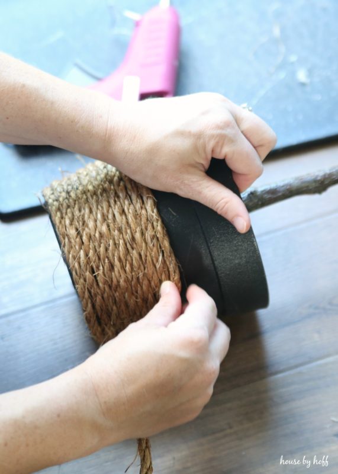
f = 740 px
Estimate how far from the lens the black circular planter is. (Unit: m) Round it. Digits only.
0.60
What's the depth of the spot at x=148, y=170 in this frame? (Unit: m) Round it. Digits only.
0.60
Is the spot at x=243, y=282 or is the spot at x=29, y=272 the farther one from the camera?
spot at x=29, y=272
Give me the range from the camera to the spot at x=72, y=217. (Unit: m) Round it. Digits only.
0.61
